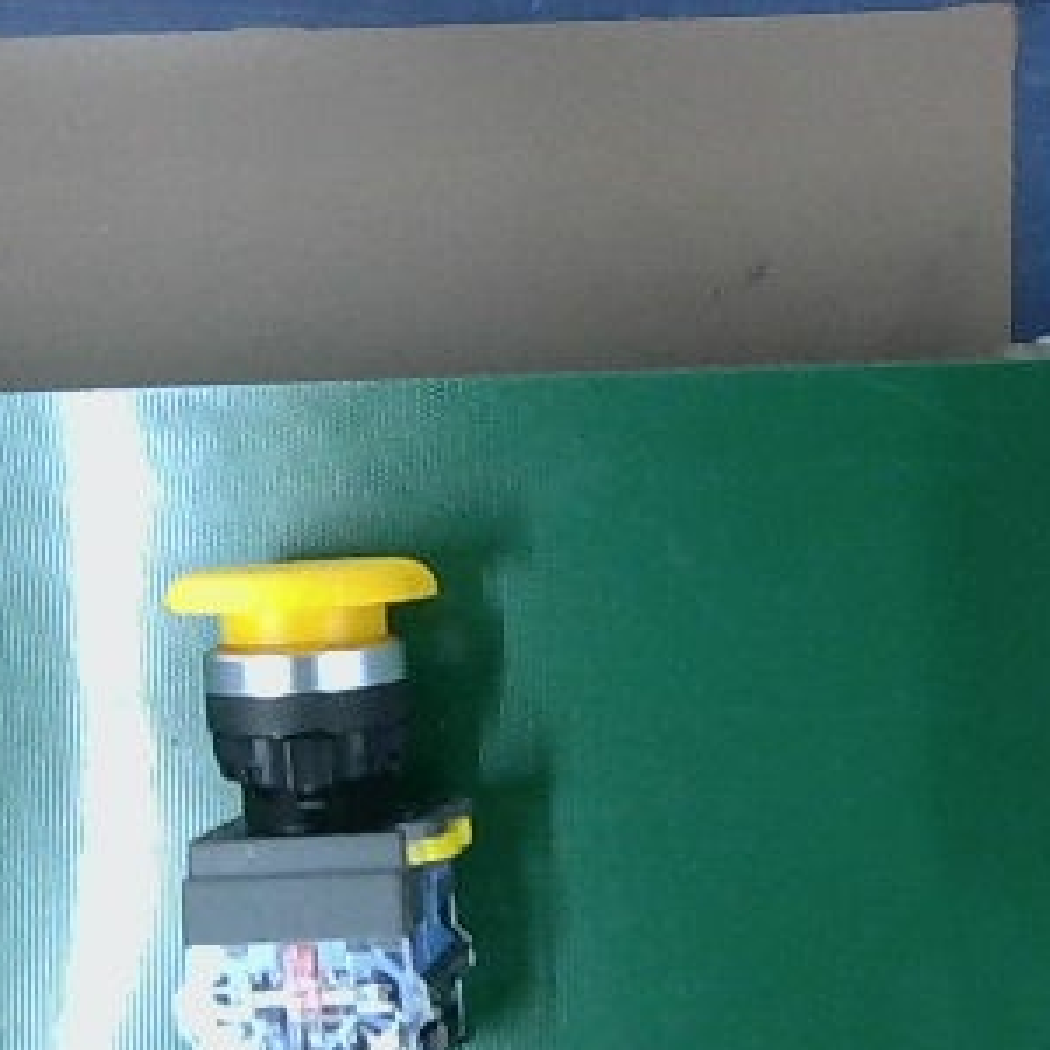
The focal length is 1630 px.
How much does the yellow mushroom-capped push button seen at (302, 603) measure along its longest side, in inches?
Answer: 1.3 inches
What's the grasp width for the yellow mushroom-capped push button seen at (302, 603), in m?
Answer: 0.013 meters
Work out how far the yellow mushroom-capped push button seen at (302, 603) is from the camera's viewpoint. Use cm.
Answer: 24.1 centimeters
